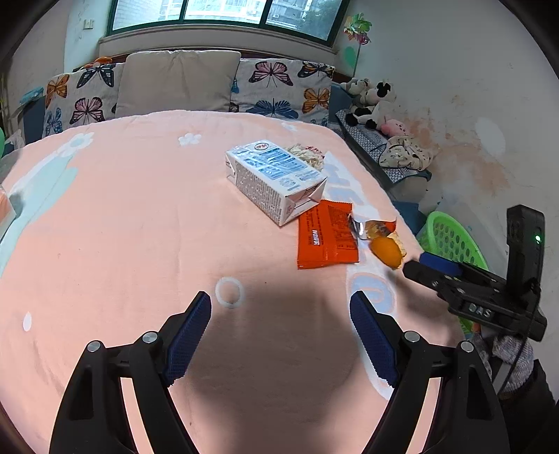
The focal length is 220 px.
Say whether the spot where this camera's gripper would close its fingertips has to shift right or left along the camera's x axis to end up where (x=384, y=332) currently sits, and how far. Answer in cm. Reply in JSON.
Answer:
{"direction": "right", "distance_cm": 4.3}

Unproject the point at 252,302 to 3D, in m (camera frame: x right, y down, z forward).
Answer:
(-0.022, 0.054, 0.173)

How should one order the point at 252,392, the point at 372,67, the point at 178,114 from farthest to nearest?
the point at 372,67, the point at 178,114, the point at 252,392

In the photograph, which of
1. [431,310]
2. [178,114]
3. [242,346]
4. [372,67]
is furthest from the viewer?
[372,67]

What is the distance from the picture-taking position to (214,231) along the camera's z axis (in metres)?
0.209

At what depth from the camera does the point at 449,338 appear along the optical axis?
0.615 ft

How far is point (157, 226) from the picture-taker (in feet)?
0.636

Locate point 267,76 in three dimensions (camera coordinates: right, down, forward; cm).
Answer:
(-5.2, -78.8, 83.3)

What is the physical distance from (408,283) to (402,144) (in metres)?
0.963

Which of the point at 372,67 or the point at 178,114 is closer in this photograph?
the point at 178,114

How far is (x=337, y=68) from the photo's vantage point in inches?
55.39

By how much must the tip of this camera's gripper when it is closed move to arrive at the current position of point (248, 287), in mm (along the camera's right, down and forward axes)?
(-25, 8, 50)

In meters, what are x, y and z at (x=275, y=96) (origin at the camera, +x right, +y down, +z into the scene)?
(-0.015, -0.700, 0.898)

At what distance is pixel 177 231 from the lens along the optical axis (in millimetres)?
196

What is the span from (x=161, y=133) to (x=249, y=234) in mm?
271

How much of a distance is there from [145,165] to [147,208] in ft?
0.302

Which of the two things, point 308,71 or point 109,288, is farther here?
point 308,71

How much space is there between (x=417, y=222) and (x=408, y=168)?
0.262 metres

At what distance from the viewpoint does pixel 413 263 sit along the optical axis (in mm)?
174

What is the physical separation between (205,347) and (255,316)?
0.159ft

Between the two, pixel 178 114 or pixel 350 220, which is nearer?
pixel 350 220

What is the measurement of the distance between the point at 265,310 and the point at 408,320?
16.1cm

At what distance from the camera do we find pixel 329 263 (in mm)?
210

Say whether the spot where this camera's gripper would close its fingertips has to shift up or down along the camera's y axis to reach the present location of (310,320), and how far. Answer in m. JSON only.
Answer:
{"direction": "down", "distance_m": 0.037}

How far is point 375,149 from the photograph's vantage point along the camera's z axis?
99.4 centimetres

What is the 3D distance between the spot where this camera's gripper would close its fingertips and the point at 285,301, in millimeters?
55

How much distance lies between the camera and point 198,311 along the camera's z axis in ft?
0.303
